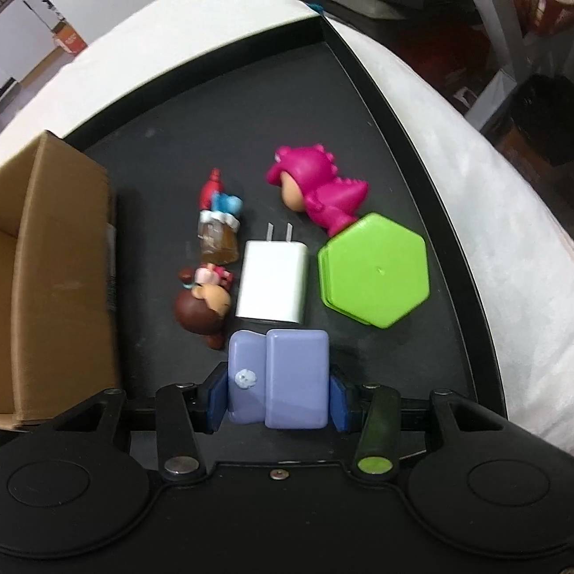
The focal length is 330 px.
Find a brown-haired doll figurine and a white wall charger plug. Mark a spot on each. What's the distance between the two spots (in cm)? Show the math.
Brown-haired doll figurine: pixel (204, 300), depth ≈ 18.0 cm
White wall charger plug: pixel (272, 282), depth ≈ 17.8 cm
Offset across the image ≈ 3.9 cm
Depth offset = 18.0 − 17.8 = 0.2 cm
Distance = √(offset across the image² + depth offset²) = √(3.9² + 0.2²) = 3.9 cm
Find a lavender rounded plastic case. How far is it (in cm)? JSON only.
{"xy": [279, 380], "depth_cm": 11.8}
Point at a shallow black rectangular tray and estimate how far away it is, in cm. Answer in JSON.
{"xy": [386, 112], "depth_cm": 17.7}
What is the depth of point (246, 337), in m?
0.12
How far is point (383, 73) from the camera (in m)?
0.20
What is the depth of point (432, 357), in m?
0.16
